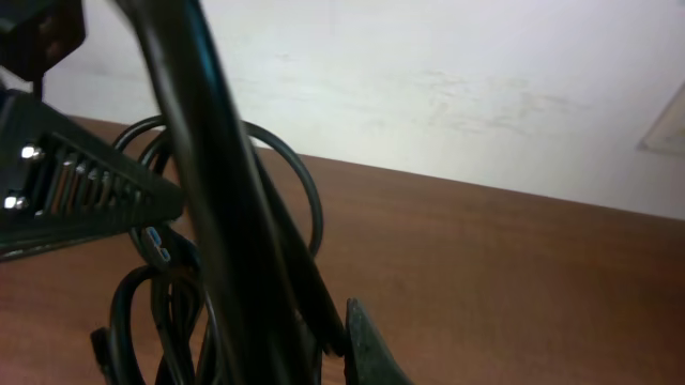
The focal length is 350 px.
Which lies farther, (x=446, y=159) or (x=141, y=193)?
(x=446, y=159)

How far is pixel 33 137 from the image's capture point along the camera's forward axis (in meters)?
0.140

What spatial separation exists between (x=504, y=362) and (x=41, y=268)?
0.639 m

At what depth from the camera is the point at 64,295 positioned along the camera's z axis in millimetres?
461

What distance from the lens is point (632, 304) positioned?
491mm

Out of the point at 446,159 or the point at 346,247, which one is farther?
the point at 446,159

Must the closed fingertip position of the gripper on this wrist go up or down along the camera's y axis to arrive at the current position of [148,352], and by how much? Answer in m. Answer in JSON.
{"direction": "down", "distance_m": 0.159}

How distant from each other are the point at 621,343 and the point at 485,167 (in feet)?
1.069

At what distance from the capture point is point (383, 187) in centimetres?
65.3

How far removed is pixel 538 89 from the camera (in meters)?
0.531

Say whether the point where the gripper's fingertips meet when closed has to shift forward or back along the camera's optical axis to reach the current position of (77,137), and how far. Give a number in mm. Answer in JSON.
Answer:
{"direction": "forward", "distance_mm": 57}

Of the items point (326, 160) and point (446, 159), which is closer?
point (446, 159)

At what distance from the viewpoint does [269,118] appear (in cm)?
67.6

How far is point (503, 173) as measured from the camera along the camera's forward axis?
0.642 meters

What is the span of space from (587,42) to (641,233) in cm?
35.4

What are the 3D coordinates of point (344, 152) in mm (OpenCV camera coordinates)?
(8, -76, 691)

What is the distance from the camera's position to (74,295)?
1.515 ft

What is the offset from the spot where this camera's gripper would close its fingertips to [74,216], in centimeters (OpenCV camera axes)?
(-11.3, -2.4, 5.2)

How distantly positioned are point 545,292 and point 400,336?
0.756 ft

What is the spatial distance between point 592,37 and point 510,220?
0.976 feet

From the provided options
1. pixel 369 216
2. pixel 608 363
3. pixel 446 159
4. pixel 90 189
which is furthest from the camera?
pixel 446 159

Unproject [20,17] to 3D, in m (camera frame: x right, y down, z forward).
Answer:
(-0.139, -0.076, 0.151)

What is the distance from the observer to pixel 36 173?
5.51 inches

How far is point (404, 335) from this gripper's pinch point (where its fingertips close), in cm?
38.8

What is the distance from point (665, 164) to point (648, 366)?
33.1 centimetres

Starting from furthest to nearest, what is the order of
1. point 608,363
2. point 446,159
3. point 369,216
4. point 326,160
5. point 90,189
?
1. point 326,160
2. point 446,159
3. point 369,216
4. point 608,363
5. point 90,189

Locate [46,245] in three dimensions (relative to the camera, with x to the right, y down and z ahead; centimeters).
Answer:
(-12.1, 2.3, 14.2)
